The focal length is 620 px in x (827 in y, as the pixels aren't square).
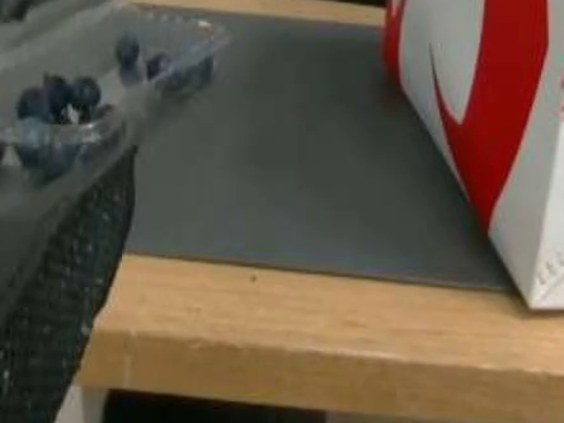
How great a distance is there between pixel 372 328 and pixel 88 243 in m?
0.160

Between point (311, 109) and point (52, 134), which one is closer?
point (52, 134)

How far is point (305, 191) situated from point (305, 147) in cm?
5.1

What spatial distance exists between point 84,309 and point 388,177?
0.877 ft

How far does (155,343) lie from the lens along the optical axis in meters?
0.246

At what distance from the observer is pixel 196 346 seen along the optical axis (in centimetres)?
24.4

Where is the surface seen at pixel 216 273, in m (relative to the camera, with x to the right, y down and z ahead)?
(-0.027, 0.020, 0.276)

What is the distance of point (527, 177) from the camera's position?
245 millimetres

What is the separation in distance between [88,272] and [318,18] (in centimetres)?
57.7

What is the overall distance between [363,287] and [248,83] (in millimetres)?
237

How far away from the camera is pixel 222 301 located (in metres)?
0.261

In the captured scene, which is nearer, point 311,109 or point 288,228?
point 288,228

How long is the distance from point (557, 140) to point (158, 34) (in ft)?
1.224

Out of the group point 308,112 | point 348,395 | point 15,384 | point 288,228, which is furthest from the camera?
point 308,112

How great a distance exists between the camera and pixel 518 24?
0.248 meters

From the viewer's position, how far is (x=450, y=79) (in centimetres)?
31.4

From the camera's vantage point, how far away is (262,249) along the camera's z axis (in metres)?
0.292

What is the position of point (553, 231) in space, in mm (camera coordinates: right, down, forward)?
(107, 6, 236)

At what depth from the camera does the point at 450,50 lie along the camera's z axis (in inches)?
12.35

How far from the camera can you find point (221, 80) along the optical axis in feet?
1.570

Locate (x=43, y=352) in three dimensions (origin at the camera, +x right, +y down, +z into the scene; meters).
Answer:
(-0.032, 0.014, 0.090)

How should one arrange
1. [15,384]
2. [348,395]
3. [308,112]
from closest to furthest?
[15,384] < [348,395] < [308,112]

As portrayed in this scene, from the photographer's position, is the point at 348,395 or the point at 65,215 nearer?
the point at 65,215
